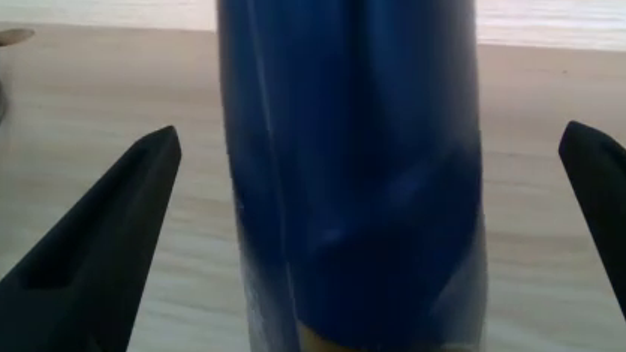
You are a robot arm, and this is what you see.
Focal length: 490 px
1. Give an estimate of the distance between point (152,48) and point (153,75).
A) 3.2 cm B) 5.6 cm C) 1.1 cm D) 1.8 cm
B
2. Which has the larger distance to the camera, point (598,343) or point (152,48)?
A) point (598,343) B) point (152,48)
B
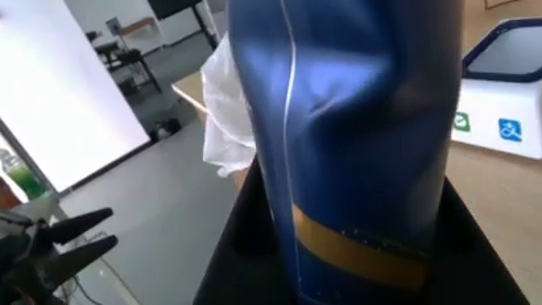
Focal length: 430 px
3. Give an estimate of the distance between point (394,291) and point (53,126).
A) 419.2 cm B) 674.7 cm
A
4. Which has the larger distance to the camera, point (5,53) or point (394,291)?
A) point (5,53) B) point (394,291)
A
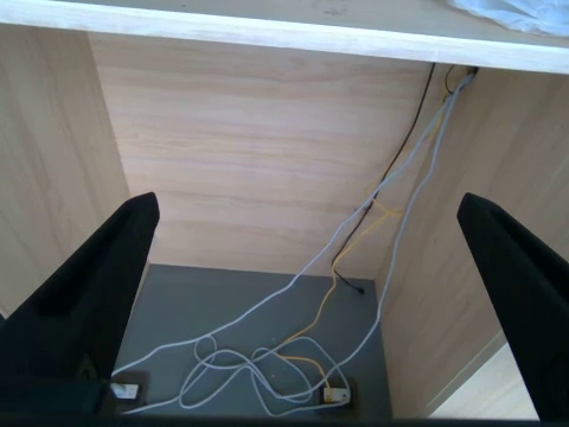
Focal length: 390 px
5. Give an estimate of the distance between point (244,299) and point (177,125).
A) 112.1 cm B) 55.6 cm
B
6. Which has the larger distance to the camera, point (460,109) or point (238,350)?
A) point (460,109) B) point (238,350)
B
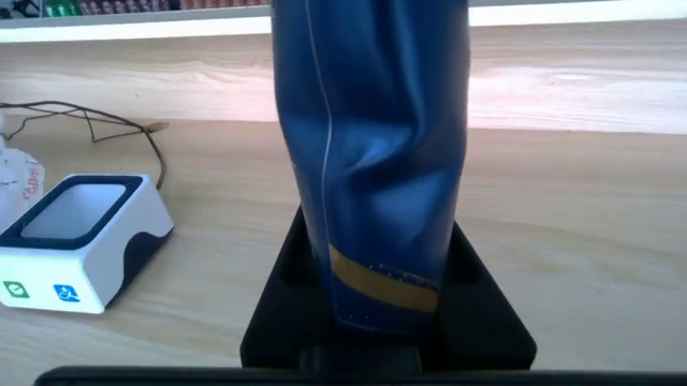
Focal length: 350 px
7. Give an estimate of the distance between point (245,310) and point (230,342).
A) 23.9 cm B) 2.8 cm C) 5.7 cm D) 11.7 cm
B
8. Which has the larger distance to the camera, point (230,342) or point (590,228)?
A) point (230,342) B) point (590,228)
B
